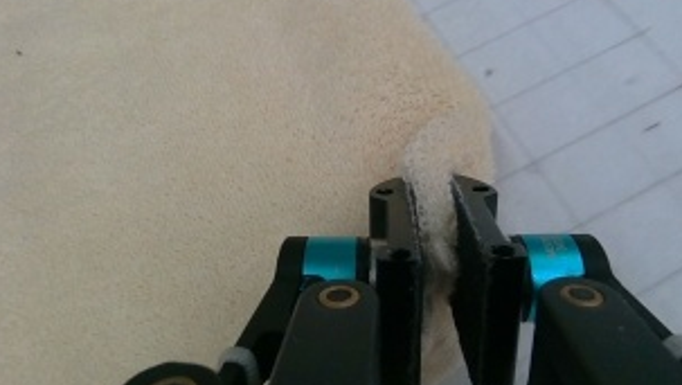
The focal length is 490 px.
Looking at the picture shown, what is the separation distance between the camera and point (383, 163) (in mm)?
118

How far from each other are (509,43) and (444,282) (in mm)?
80

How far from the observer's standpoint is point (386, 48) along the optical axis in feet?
0.47

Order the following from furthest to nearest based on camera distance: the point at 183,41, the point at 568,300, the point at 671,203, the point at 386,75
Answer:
the point at 183,41 → the point at 386,75 → the point at 671,203 → the point at 568,300

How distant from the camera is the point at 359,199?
11.2cm

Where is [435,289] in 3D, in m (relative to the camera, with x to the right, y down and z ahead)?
(0.018, 0.019, 0.093)

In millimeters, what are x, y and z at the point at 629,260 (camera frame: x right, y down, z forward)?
(65, 15, 106)

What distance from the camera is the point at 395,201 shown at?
0.301 feet

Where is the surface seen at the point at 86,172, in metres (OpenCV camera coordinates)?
(-0.072, -0.006, 0.144)

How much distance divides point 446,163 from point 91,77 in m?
0.12

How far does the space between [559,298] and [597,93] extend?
0.265ft

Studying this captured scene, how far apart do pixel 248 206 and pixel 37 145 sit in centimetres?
7.2

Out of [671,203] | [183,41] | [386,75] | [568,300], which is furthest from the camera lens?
[183,41]

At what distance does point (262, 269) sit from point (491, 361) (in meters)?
0.06

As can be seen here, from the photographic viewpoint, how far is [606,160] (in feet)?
0.38

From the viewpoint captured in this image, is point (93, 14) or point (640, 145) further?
point (93, 14)

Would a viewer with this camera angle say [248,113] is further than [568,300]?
Yes

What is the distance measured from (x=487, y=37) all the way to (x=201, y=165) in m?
0.09

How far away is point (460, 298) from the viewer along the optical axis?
0.09 metres

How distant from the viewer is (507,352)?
0.08m

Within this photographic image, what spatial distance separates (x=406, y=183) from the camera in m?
0.10

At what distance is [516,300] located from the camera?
75 millimetres

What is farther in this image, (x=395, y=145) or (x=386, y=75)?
(x=386, y=75)
